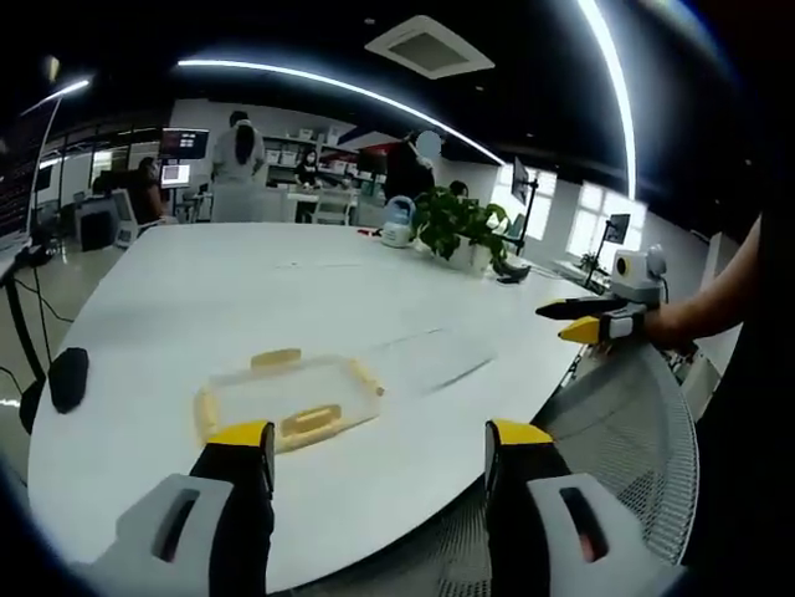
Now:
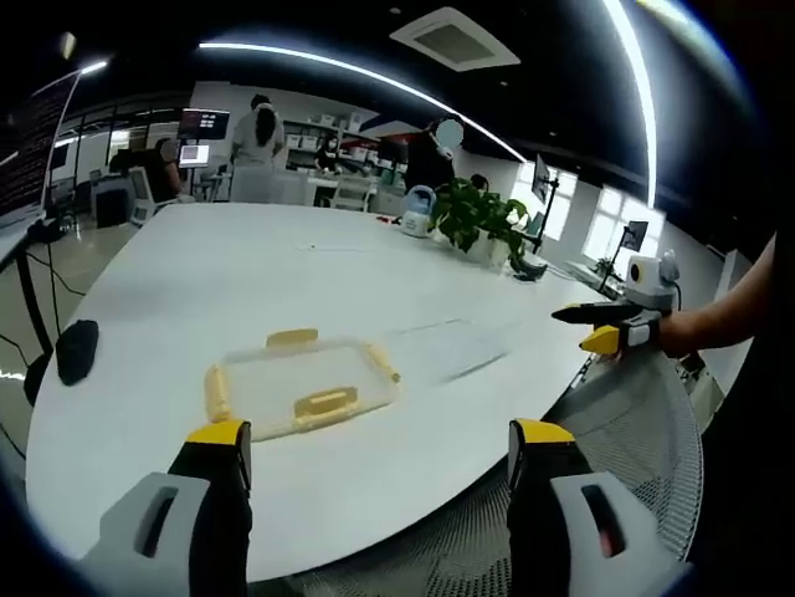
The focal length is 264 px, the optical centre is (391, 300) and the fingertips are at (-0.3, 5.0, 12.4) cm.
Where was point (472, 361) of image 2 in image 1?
[457, 369]
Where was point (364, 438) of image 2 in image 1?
[351, 453]
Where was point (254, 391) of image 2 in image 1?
[241, 413]
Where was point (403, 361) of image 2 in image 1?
[387, 374]
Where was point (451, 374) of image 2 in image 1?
[436, 384]
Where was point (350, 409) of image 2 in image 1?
[336, 426]
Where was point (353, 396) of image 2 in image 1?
[337, 412]
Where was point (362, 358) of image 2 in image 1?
[345, 374]
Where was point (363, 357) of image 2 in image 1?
[347, 373]
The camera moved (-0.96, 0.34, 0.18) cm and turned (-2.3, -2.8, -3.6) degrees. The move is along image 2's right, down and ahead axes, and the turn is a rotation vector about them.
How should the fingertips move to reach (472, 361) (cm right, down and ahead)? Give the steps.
Same point in image 1: (457, 369)
Lens distortion: small
Without the rotation = (457, 369) rotated by (2.3, 2.8, 3.6) degrees = (466, 363)
Parallax in x = 466 - 472 = -6 px, too small to triangulate
Estimated depth ≈ 36.2 cm
Right of the camera ≈ 11.8 cm
Down from the camera ≈ 8.8 cm
Offset = (right, down, depth) - fingertips = (11.8, 8.8, 36.2) - (-0.3, 5.0, 12.4) = (12.1, 3.8, 23.8) cm
Would closing now pinch that exact spot? no
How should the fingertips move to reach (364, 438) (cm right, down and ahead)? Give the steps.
Same point in image 1: (351, 453)
Lens distortion: too large to triangulate
Estimated depth ≈ 21.2 cm
Right of the camera ≈ -2.4 cm
Down from the camera ≈ 12.3 cm
Offset = (right, down, depth) - fingertips = (-2.4, 12.3, 21.2) - (-0.3, 5.0, 12.4) = (-2.1, 7.3, 8.8) cm
Would closing now pinch that exact spot? no
